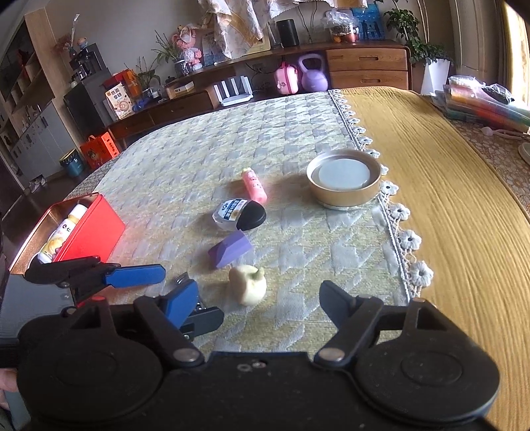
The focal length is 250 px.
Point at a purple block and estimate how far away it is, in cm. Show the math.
Position in the image: (230, 252)
Endpoints: (212, 261), (246, 237)
Size in pixels = sqrt((246 - 212)^2 + (261 - 237)^2) = 42 px
Actual size: about 3.7 cm
Distance from the camera = focal length * actual size / size in pixels = 250 * 3.7 / 42 = 22.0 cm
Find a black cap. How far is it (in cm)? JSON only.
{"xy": [252, 215], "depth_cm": 23.2}
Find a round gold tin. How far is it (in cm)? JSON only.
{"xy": [344, 182], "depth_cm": 22.0}
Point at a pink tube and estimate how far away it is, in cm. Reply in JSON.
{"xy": [254, 186], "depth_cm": 25.8}
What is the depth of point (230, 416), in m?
0.038
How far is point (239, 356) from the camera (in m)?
0.056
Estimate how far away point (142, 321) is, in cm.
7.2
